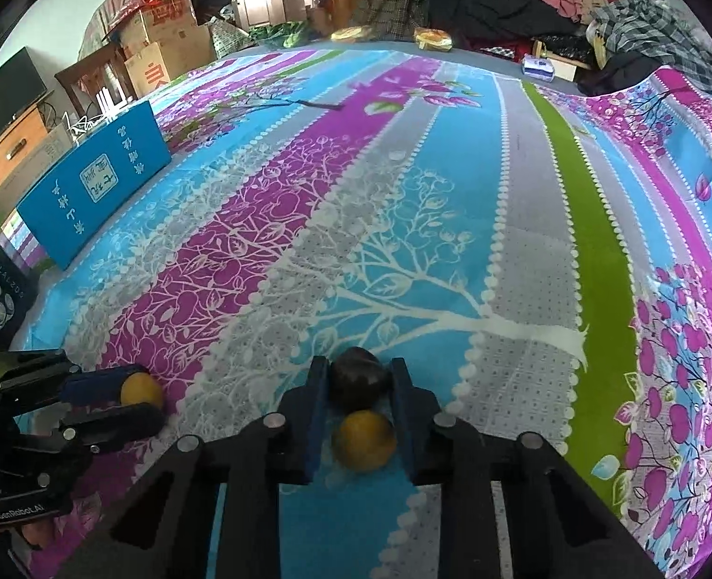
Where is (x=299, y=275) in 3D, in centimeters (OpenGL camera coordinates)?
(-3.0, 0.8, -15.2)

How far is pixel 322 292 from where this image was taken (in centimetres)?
14.5

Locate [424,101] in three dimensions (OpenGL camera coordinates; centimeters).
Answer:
(8.2, 22.6, -28.8)

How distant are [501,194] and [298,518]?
0.735 ft

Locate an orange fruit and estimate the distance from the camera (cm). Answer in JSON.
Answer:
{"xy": [365, 440], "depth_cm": 9.2}

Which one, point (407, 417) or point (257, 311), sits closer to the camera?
point (407, 417)

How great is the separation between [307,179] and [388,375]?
154mm

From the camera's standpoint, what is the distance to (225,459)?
0.064 metres

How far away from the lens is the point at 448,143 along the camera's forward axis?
0.734ft

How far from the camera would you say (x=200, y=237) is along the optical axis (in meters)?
0.172

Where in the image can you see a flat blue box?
(95, 181)

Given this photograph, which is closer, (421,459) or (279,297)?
(421,459)

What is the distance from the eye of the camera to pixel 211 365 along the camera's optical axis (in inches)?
4.85

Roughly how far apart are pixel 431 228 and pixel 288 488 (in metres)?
0.154

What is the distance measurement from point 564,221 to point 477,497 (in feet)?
0.628

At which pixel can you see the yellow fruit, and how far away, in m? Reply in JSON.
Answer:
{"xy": [140, 388], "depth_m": 0.102}

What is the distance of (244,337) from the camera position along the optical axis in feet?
0.431

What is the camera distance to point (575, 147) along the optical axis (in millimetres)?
227

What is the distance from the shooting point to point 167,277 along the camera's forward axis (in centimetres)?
15.5

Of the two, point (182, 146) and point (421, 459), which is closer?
point (421, 459)
